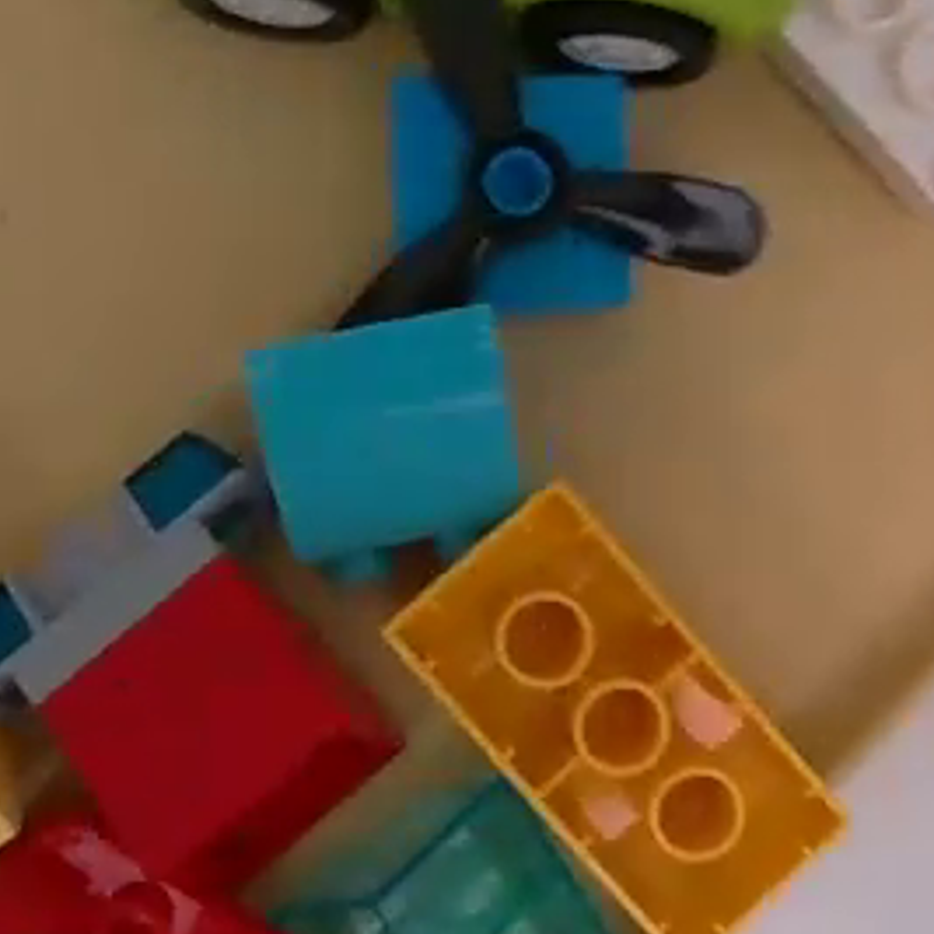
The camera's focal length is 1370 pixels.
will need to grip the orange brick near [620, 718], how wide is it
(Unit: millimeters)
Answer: 32 millimeters
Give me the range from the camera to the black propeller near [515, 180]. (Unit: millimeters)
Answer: 179 millimeters
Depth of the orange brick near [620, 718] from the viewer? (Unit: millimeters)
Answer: 189 millimeters
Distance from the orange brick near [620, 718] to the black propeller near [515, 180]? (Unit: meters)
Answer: 0.074 meters
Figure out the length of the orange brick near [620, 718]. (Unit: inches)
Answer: 2.5 inches
